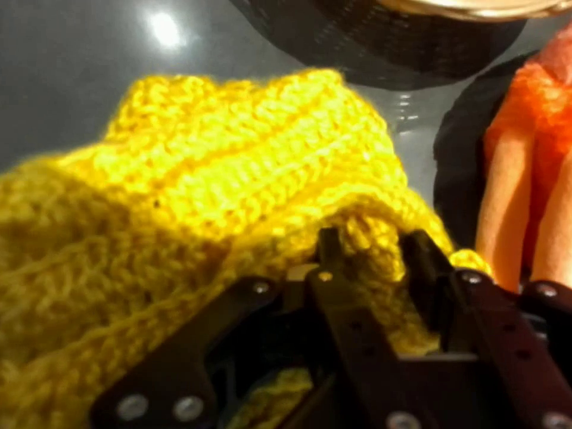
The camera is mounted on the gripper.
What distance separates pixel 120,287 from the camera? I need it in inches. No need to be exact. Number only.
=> 5
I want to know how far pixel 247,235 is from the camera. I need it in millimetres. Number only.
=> 138
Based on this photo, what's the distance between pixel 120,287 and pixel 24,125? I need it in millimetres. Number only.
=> 101
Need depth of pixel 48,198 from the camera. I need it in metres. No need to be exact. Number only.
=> 0.12
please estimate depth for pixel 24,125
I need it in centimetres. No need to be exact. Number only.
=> 18
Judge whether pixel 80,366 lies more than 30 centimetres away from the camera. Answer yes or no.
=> No
